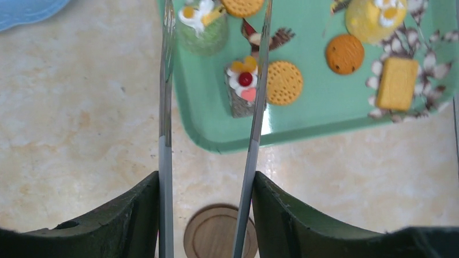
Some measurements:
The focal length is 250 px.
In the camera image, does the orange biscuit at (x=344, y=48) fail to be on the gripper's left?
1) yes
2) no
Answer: 1
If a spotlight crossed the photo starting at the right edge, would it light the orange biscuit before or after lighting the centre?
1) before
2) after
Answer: 1
